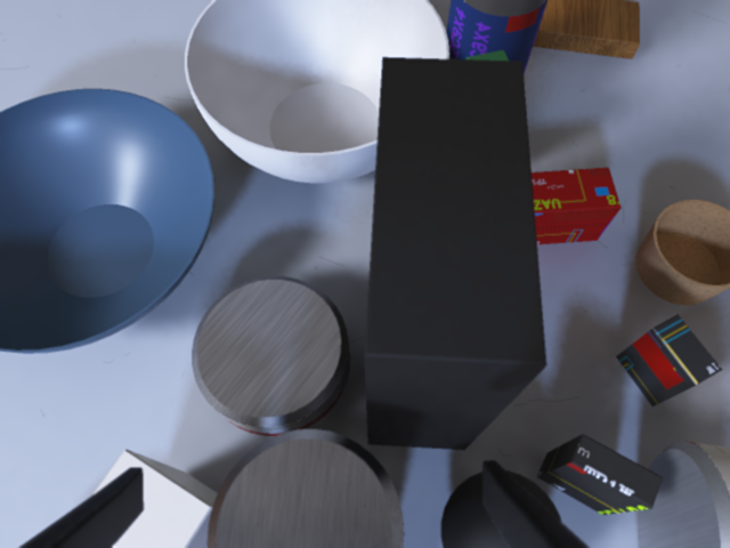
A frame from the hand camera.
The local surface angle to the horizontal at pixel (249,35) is 64°.
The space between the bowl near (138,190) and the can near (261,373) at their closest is 21 mm.
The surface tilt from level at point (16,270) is 35°.
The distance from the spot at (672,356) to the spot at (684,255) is 104 mm.
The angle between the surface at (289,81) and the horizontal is 41°.
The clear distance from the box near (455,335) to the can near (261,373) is 13 mm.
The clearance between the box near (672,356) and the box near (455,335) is 89 mm.
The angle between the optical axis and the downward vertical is 25°.
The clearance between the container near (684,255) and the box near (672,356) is 32 mm.
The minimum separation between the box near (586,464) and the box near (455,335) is 40 mm.
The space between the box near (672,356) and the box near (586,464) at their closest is 53 mm.
